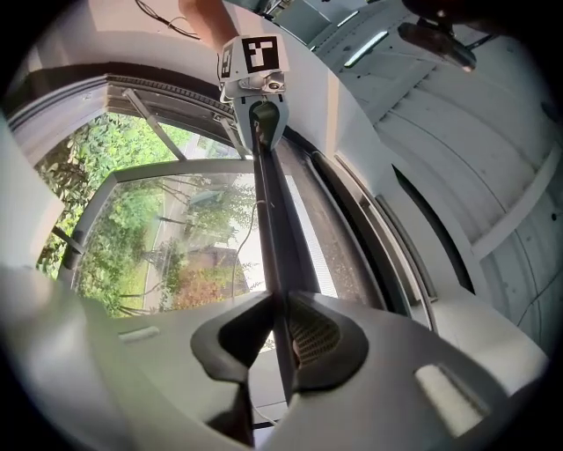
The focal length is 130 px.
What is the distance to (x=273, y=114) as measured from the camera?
0.20 metres

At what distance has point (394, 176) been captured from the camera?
0.68 metres

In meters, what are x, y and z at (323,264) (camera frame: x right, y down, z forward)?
(0.105, 0.095, 0.316)

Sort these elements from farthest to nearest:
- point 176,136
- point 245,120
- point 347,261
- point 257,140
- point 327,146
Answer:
point 327,146
point 176,136
point 347,261
point 257,140
point 245,120

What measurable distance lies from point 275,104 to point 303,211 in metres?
0.29

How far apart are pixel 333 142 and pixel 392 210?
2.095 feet

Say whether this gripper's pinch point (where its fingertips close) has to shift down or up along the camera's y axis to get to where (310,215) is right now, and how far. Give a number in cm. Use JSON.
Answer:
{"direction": "up", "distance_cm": 8.6}

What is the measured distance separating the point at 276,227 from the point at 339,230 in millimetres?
233

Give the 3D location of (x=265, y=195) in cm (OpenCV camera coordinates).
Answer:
(-1.9, -3.7, 15.4)

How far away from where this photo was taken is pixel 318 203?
0.38 metres

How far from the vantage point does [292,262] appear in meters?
0.12

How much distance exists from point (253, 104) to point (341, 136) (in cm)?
42.5

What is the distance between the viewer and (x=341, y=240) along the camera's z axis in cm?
30.4

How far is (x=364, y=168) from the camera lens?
602 mm

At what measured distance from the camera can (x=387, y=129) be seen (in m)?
1.04

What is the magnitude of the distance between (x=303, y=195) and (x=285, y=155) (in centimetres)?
16.8

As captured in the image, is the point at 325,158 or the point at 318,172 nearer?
the point at 318,172

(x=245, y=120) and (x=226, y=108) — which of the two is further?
(x=226, y=108)

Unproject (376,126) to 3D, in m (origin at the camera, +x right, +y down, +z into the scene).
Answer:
(1.134, -1.181, 1.150)

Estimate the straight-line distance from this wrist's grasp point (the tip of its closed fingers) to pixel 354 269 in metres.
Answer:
0.23

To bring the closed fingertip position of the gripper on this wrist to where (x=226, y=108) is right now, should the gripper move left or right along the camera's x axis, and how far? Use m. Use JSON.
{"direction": "left", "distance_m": 0.143}

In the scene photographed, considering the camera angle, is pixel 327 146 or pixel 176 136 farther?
pixel 327 146

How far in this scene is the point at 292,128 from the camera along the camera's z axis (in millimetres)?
402

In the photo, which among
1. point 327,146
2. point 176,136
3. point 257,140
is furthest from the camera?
point 327,146

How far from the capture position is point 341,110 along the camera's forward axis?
1.159 feet

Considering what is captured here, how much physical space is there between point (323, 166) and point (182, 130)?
48.8 centimetres

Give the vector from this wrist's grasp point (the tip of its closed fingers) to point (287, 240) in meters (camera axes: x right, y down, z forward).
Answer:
(0.013, -0.038, 0.026)
